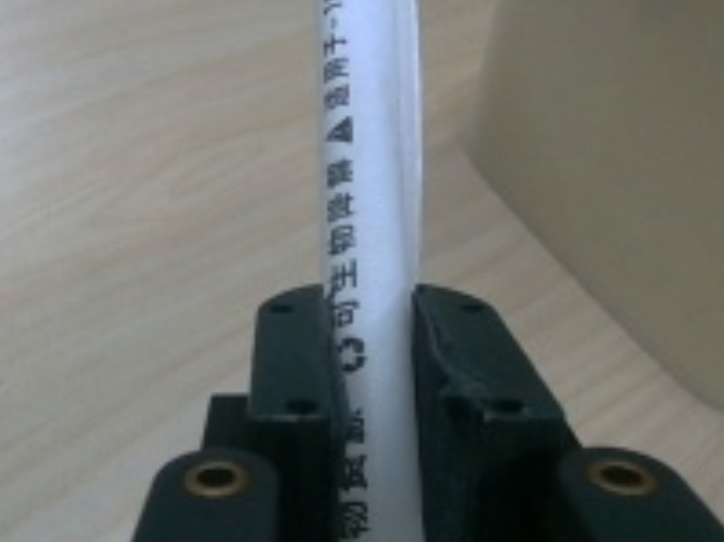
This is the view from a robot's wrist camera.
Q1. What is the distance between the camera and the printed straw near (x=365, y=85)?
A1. Approximately 124 mm.

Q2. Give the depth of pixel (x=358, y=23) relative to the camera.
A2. Its depth is about 131 mm.

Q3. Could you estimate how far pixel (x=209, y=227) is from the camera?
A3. I'd estimate 243 mm.

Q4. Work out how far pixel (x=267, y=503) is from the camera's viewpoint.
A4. 67 mm from the camera.

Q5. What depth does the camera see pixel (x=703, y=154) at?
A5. It's about 192 mm away.

